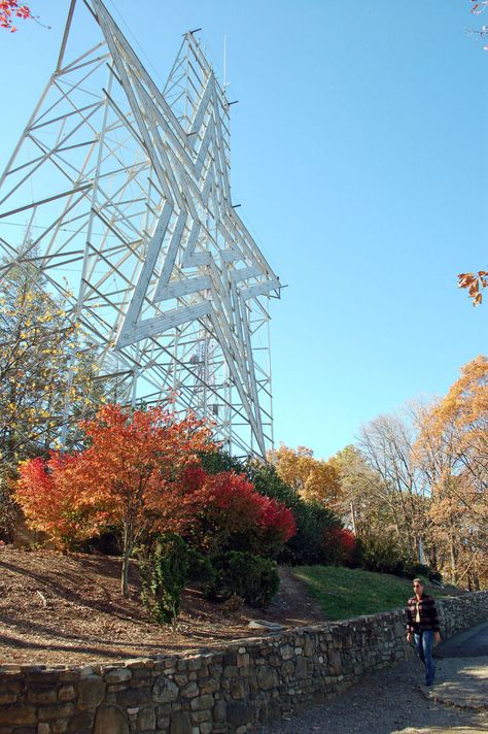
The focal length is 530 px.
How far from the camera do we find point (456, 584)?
27.5 meters

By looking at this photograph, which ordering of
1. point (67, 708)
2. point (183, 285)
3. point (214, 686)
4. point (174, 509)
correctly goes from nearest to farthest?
point (67, 708) < point (214, 686) < point (174, 509) < point (183, 285)

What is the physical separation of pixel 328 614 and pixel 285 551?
4.75 meters

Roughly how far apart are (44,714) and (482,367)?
2221cm

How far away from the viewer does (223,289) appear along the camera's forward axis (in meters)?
24.1

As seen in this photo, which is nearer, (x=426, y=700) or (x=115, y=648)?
(x=115, y=648)

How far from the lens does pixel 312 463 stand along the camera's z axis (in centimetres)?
3697

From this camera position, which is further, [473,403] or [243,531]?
[473,403]

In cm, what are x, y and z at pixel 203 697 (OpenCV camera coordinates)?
(-41, 336, 539)

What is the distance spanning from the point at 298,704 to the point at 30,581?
4223 millimetres

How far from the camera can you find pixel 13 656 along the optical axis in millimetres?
5078

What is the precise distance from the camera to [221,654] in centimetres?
579

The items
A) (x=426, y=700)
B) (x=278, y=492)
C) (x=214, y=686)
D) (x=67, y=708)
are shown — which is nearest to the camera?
(x=67, y=708)

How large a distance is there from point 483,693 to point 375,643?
2.25 m

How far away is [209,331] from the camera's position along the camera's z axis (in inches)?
905

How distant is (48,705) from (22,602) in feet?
10.4

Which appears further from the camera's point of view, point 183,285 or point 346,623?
point 183,285

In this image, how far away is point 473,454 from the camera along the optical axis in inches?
919

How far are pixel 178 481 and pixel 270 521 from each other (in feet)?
11.0

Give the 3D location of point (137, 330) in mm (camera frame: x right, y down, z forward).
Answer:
(-3226, -1107, 15992)

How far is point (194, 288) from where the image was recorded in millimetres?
20703

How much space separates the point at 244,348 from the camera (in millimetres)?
25766

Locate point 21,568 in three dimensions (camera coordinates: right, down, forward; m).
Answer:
(-3.56, 3.21, 8.43)
